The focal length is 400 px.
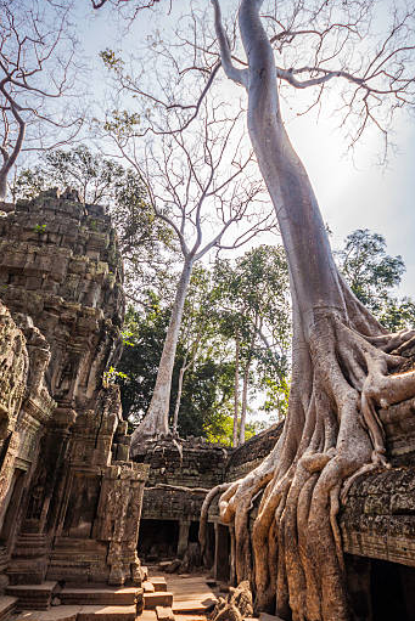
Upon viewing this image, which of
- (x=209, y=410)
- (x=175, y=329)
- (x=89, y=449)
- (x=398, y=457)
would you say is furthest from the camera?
(x=209, y=410)

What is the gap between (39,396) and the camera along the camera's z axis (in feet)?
16.8

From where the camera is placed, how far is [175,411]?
57.7ft

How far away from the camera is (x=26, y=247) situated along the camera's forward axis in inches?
306

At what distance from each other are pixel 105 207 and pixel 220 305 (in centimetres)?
1053

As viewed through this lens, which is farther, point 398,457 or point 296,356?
point 296,356

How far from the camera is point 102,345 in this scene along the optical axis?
26.2 ft

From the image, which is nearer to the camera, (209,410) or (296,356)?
(296,356)

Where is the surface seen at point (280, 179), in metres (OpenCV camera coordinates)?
(1.40, -2.52, 7.66)

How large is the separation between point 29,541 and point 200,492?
5351 millimetres

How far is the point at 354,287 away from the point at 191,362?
855 centimetres

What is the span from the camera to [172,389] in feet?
65.5

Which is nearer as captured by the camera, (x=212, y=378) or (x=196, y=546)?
(x=196, y=546)

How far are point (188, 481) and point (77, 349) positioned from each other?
5887 millimetres

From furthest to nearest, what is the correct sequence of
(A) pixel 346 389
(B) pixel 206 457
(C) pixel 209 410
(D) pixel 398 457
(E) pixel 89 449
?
(C) pixel 209 410, (B) pixel 206 457, (E) pixel 89 449, (A) pixel 346 389, (D) pixel 398 457

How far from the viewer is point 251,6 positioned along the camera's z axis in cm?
888

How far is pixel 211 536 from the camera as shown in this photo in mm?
9022

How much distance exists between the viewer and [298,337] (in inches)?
252

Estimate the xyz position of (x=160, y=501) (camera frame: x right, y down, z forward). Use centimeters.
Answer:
(-114, 457, 947)

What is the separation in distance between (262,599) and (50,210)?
7901 mm

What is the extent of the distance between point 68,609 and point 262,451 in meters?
5.55

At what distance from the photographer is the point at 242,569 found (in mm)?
5505

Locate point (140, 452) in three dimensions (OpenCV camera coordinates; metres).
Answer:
(-1.96, 4.18, 11.64)
